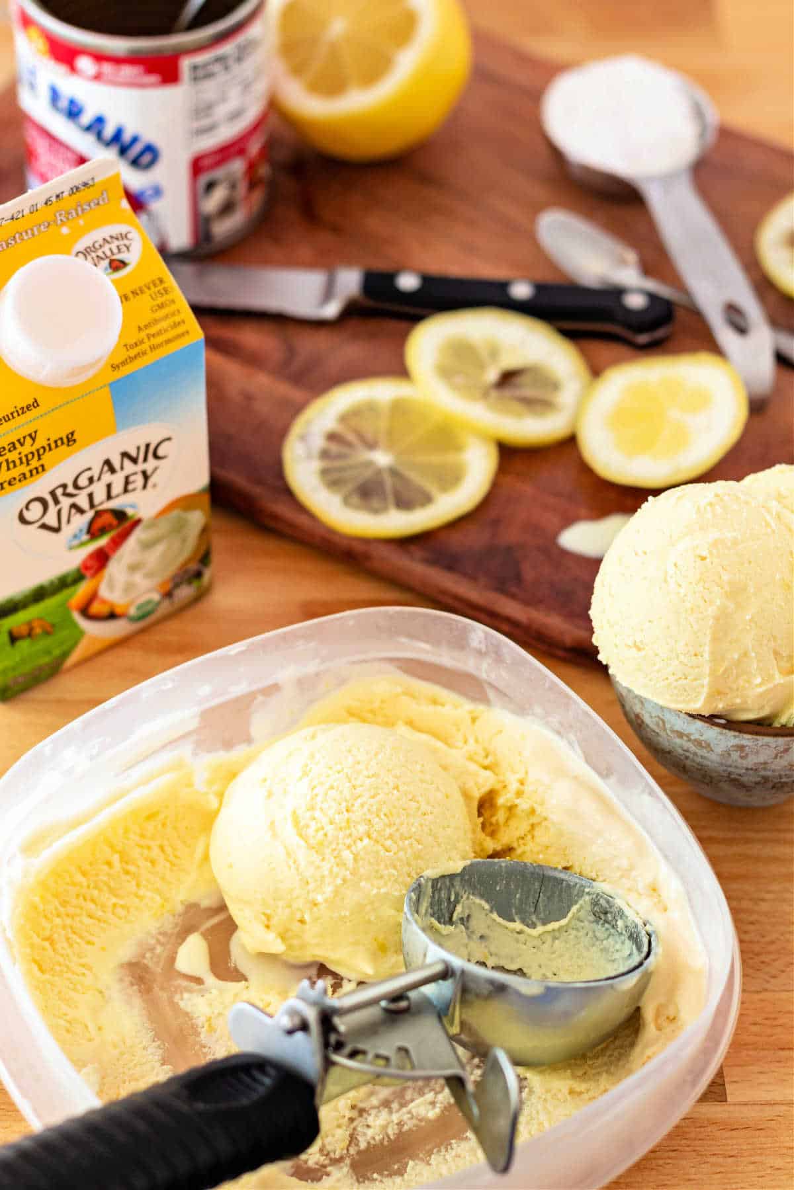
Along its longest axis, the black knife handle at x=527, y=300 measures 4 inches.
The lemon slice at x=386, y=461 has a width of 2 inches.
